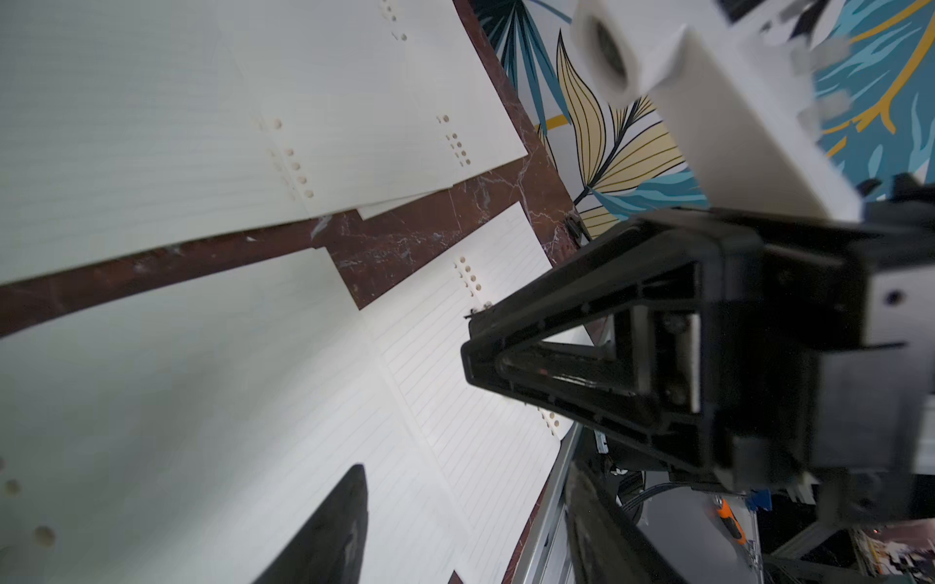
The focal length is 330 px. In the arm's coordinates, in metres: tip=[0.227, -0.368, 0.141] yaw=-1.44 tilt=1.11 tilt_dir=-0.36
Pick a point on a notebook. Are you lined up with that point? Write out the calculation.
Notebook: at (196, 402)
Where the gripper would land if lowered straight down: (311, 467)
Gap right in the picture ≈ -0.057 m
Gap up in the picture ≈ 0.027 m
Picture right, in the arm's axes = (cos(yaw), sin(yaw)) = (cos(-1.44), sin(-1.44)) = (0.130, -0.991)
Picture up, in the arm's axes = (-sin(yaw), cos(yaw)) = (0.991, 0.130)
Move = gap right × picture right + gap up × picture up = -0.057 × (0.130, -0.991) + 0.027 × (0.991, 0.130) = (0.019, 0.060) m
New position = tip + move = (0.227, -0.368) + (0.019, 0.060) = (0.246, -0.308) m
Distance to move = √(0.019² + 0.060²) = 0.063 m
Lined up (within 0.02 m)? 0.063 ≥ 0.02, so no
